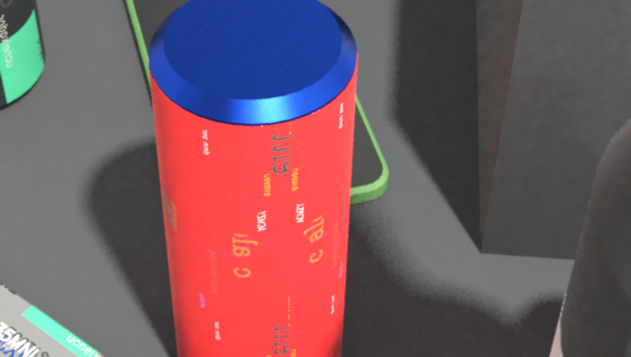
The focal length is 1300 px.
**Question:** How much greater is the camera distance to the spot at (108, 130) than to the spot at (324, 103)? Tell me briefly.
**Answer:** 0.178 m behind.

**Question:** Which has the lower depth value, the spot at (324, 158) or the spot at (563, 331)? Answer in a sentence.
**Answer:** The spot at (563, 331) is in front.

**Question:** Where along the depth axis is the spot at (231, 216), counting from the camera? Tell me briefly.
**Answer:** Approximately 0.335 m.

